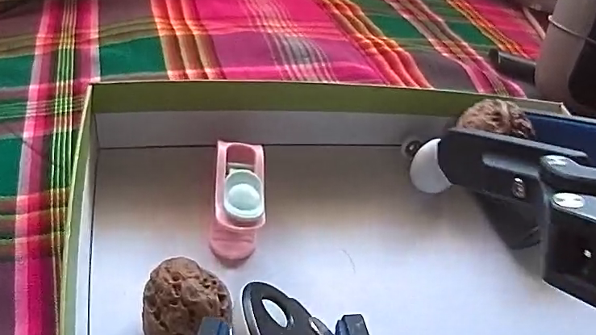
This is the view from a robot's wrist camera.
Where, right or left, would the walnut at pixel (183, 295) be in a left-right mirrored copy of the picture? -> Right
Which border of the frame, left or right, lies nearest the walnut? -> Left
